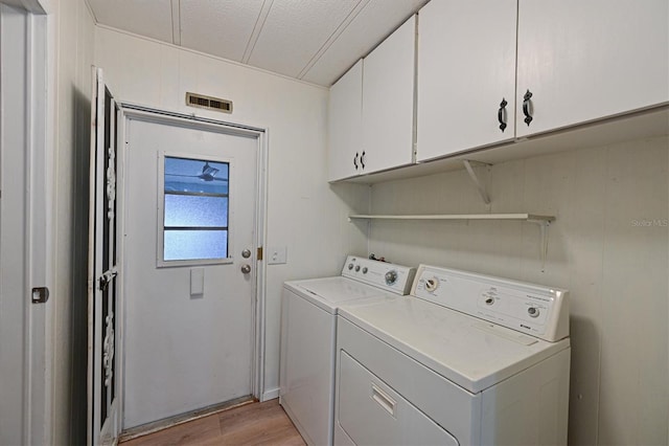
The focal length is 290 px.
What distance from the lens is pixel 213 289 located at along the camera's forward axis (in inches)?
78.6

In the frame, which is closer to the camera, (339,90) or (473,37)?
(473,37)

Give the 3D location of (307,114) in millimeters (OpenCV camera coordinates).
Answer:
(-207, -840, 2252)

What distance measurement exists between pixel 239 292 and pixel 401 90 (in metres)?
1.68

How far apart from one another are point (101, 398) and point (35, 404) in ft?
1.60

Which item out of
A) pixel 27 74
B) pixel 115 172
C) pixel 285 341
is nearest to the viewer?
pixel 27 74

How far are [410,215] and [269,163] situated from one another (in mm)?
1071

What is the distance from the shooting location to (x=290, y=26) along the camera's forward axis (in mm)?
1585

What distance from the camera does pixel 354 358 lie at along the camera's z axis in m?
1.32

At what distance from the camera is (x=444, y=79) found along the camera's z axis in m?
1.29

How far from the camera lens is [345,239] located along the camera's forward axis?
2.39 meters

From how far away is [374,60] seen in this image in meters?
1.74

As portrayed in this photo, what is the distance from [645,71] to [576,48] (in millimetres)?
202

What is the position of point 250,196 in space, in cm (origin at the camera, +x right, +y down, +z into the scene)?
(-61, -19, 210)

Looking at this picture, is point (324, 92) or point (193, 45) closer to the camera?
point (193, 45)

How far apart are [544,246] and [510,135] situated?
579 mm

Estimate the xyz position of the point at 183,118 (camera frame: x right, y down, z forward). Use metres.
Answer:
(-0.96, -0.66, 1.84)

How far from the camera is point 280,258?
214cm

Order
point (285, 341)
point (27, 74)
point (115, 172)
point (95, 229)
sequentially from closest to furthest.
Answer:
point (27, 74) → point (95, 229) → point (115, 172) → point (285, 341)

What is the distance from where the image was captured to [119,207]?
1.70 meters

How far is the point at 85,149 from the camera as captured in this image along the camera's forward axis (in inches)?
57.6

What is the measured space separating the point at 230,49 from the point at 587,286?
225cm
